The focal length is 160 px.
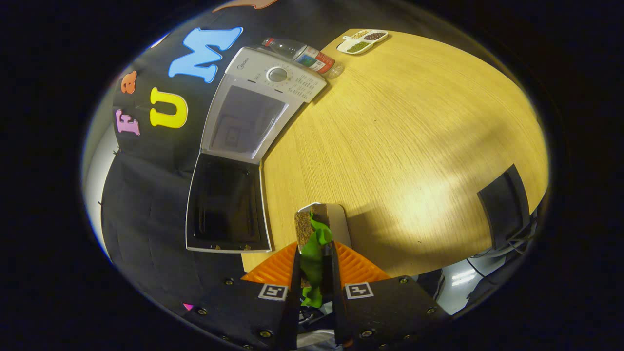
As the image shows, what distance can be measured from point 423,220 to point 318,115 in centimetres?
30.9

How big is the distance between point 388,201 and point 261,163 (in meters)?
0.457

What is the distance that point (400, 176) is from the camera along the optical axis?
0.614 ft

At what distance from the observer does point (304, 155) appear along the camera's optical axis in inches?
13.92

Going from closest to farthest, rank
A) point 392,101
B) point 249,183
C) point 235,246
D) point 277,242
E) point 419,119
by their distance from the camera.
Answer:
point 419,119, point 392,101, point 235,246, point 277,242, point 249,183

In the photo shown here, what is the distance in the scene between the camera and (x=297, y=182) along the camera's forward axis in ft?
1.195

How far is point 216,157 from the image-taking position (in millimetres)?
430

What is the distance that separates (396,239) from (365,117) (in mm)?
216

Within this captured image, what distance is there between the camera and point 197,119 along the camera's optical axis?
0.611 metres

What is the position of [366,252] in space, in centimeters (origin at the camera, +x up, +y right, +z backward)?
(-12.0, 7.4, -20.7)

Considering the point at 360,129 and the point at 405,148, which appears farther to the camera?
the point at 360,129

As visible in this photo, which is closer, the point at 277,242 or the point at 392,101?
the point at 392,101

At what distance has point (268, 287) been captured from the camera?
6.5 cm

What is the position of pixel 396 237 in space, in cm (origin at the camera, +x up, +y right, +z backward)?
(-8.2, 10.4, -17.7)

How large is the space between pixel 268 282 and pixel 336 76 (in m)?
0.426

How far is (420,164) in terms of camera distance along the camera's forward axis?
16.7cm

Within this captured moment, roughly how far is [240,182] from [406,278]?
479mm

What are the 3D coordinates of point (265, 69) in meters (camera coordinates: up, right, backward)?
(0.254, -0.101, -0.226)

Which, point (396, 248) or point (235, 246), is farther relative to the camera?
point (235, 246)

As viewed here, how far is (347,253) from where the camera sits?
0.374 ft

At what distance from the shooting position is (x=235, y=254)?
895 millimetres

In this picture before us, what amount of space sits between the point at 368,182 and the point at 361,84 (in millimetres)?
215

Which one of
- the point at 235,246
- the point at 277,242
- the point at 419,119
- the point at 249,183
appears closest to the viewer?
the point at 419,119
